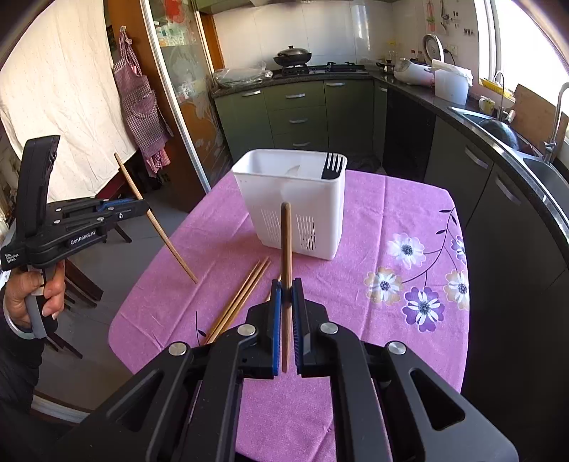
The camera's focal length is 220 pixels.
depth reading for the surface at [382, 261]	0.32m
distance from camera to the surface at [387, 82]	1.04m
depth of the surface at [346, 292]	0.30m
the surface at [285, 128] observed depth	1.66m
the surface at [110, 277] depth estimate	1.37m
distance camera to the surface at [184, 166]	1.32m
